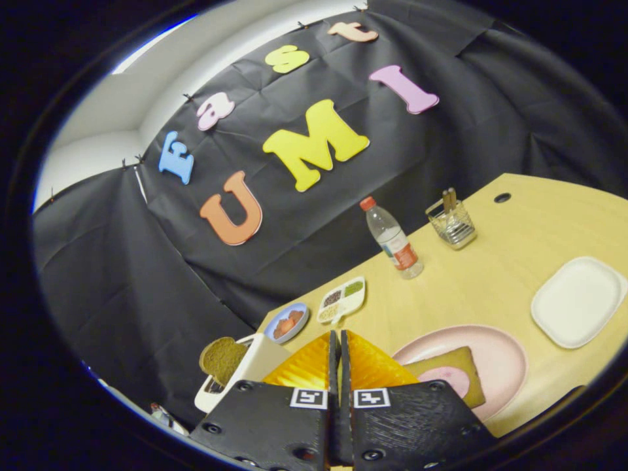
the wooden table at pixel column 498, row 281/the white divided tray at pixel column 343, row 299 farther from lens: The white divided tray.
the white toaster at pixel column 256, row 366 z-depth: 0.230 m.
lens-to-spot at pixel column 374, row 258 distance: 0.747 m.
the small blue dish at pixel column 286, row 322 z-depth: 0.623 m.
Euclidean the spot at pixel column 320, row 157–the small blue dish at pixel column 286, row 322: 0.705 m.
